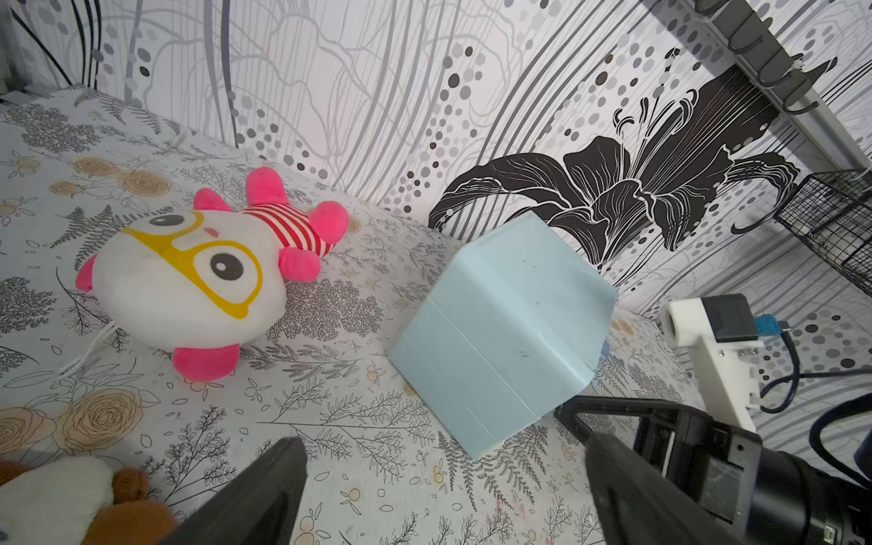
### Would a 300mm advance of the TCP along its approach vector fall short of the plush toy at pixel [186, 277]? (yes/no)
No

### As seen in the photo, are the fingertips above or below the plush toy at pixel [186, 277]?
Below

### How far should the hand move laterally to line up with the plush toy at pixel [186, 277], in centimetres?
17.8cm left

